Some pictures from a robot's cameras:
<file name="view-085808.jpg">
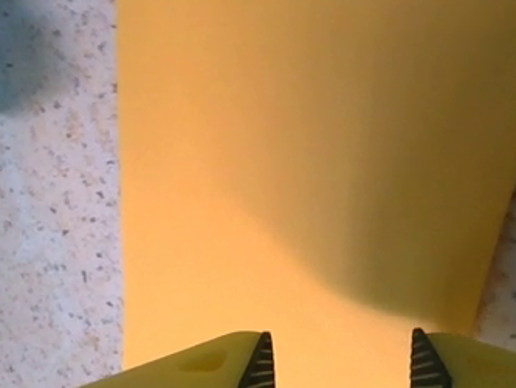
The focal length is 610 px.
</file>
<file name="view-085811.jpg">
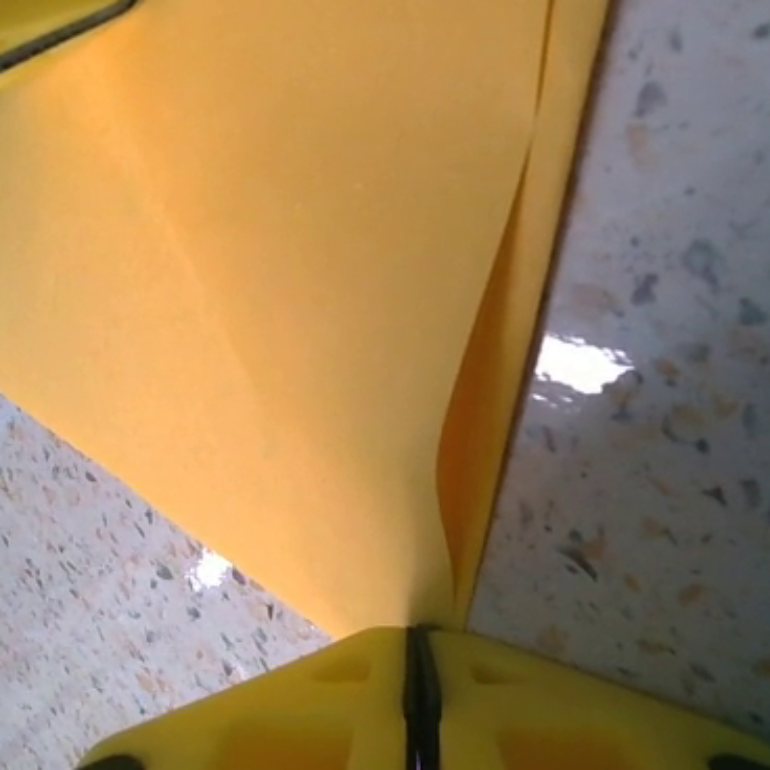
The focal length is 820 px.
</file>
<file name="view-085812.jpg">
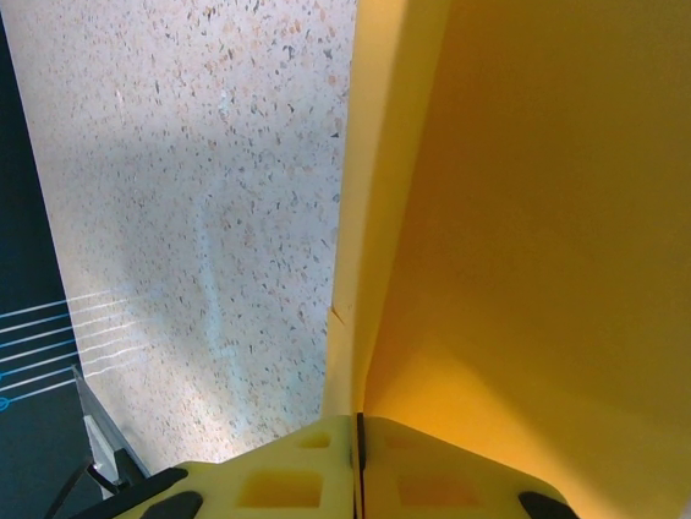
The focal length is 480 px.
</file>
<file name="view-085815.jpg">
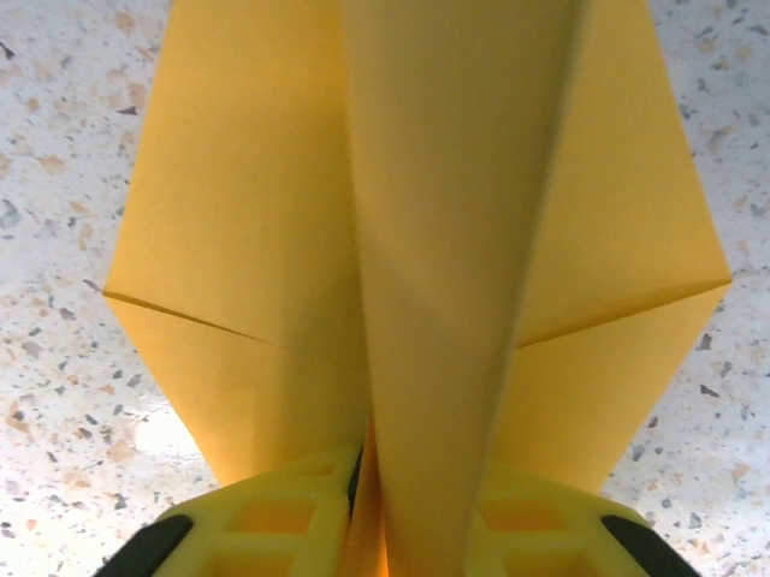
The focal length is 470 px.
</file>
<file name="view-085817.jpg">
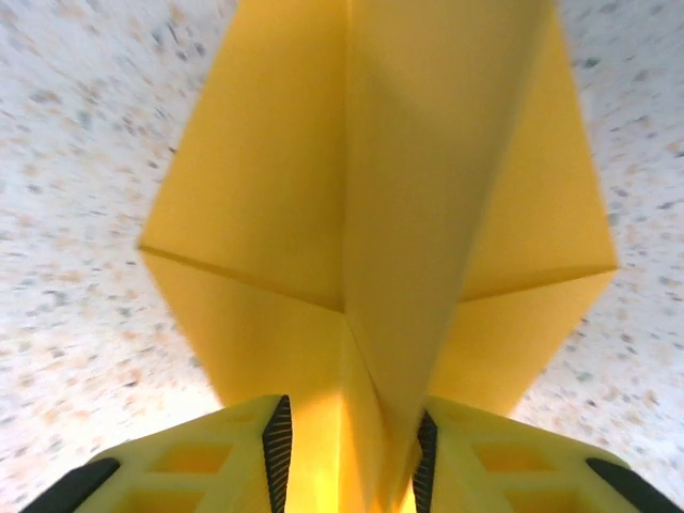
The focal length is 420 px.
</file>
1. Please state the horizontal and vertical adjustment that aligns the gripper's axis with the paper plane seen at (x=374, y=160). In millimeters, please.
Right: 5 millimetres; up: 51 millimetres.
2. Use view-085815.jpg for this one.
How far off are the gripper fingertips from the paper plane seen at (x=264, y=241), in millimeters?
50 millimetres.
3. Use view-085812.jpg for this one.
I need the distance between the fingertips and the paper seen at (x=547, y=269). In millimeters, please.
49 millimetres.
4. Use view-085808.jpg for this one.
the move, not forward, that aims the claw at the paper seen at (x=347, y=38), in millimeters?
Right: 1 millimetre; up: 43 millimetres.
